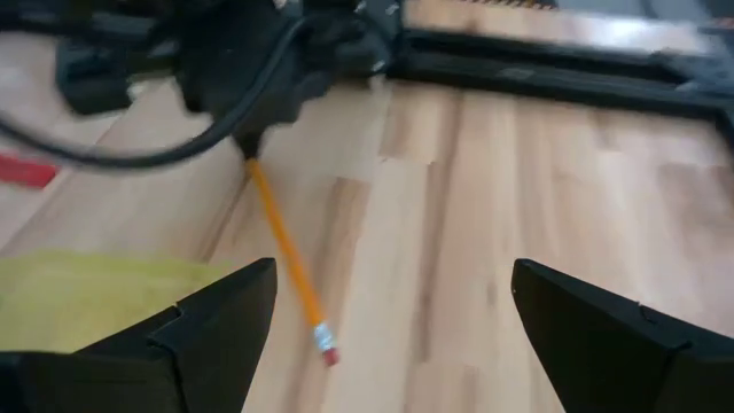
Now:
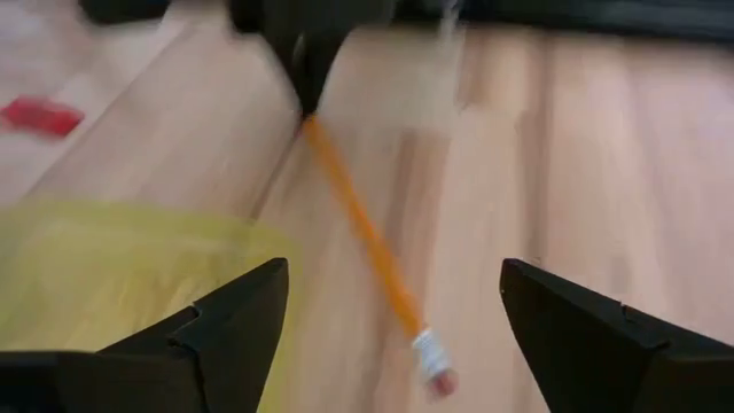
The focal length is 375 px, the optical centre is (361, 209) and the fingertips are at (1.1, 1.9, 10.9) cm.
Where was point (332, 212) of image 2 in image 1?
[270, 252]
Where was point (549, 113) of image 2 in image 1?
[453, 162]
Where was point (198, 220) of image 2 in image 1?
[159, 264]
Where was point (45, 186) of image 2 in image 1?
[25, 236]
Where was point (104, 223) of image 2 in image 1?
[80, 269]
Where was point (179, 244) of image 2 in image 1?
[144, 284]
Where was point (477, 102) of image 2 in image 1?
[396, 154]
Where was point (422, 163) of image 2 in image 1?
[347, 206]
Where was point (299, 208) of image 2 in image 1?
[244, 250]
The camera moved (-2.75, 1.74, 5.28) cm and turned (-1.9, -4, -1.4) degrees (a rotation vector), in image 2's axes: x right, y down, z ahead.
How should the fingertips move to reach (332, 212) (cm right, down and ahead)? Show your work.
Match in image 1: (270, 252)
Lens distortion: small
Corrected for the turn = (270, 252) rotated by (1.9, 4, 1.4) degrees = (297, 237)
Shift in x = 297 - 332 = -35 px
Pixels from centre = 297 - 361 = -64 px
Depth = (focal length · move right - pixels from centre · move ahead) / shift = (375 · (-2.75) - (-64) · 5.28) / (-35) = (-1031.25 - (-337.92)) / (-35) = -693.33 / (-35) = 19.8 cm
Right of the camera = (x - centre x) · depth / focal length = (332 - 361) · 19.8 / 375 = -1.5 cm
Down from the camera = (y - centre y) · depth / focal length = (212 - 209) · 19.8 / 375 = 0.2 cm
From the fingertips = (right, down, depth) - fingertips = (-1.5, 0.2, 19.8) - (1.1, 1.9, 10.9) = (-2.6, -1.7, 8.9) cm
Would closing now pinch that exact spot? no
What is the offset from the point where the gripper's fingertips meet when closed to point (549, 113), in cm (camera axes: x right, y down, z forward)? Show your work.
Match in image 1: (453, 162)
Lens distortion: small
Corrected for the turn = (453, 162) rotated by (1.9, 4, 1.4) degrees = (483, 151)
Shift in x = 483 - 549 = -66 px
Pixels from centre = 483 - 361 = 122 px
Depth = (focal length · move right - pixels from centre · move ahead) / shift = (375 · (-2.75) - 122 · 5.28) / (-66) = (-1031.25 - 644.16) / (-66) = -1675.41 / (-66) = 25.4 cm
Right of the camera ≈ 12.9 cm
Down from the camera ≈ -6.6 cm
From the fingertips = (right, down, depth) - fingertips = (12.9, -6.6, 25.4) - (1.1, 1.9, 10.9) = (11.8, -8.5, 14.5) cm
Would closing now pinch that exact spot? no
